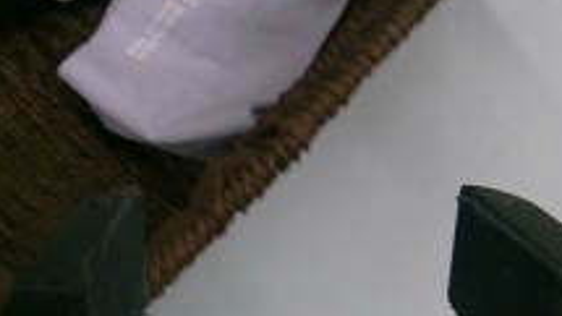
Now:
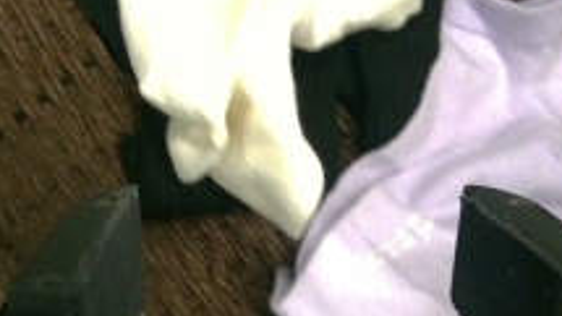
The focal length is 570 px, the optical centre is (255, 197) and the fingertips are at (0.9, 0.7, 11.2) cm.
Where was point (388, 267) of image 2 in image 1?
[168, 37]
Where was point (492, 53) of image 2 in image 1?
out of view
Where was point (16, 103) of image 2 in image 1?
out of view
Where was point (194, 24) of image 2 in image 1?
out of view
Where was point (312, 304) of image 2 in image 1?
[96, 68]
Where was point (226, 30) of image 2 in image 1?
out of view
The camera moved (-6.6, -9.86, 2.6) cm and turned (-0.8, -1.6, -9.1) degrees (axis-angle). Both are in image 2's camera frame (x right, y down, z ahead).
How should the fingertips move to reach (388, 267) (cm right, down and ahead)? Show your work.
Same point in image 1: (168, 37)
Lens distortion: small
Corrected for the turn = (168, 37) rotated by (0.8, 1.6, 9.1) degrees = (211, 18)
Parallax in y = 18 - 267 = -249 px
Pixels from centre = 18 - 197 = -179 px
Depth = (focal length * move down - pixels from centre * move ahead) / parallax = (570 * (-9.86) - (-179) * 2.6) / (-249) = (-5620.2 - (-465.4)) / (-249) = -5154.8 / (-249) = 20.7 cm
Right of the camera = (x - centre x) * depth / focal length = (388 - 255) * 20.7 / 570 = 4.8 cm
Down from the camera = (y - centre y) * depth / focal length = (267 - 197) * 20.7 / 570 = 2.5 cm
From the fingertips = (right, down, depth) - fingertips = (4.8, 2.5, 20.7) - (0.9, 0.7, 11.2) = (3.9, 1.8, 9.5) cm
Between the fingers? no
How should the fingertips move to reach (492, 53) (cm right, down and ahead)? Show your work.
Same point in image 1: out of view, so can't triangulate
Depth by eye ~ 22.7 cm
Right of the camera = (x - centre x) * depth / focal length = (492 - 255) * 22.7 / 570 = 9.4 cm
Down from the camera = (y - centre y) * depth / focal length = (53 - 197) * 22.7 / 570 = -5.7 cm
From the fingertips = (right, down, depth) - fingertips = (9.4, -5.7, 22.7) - (0.9, 0.7, 11.2) = (8.5, -6.4, 11.5) cm
Between the fingers? no
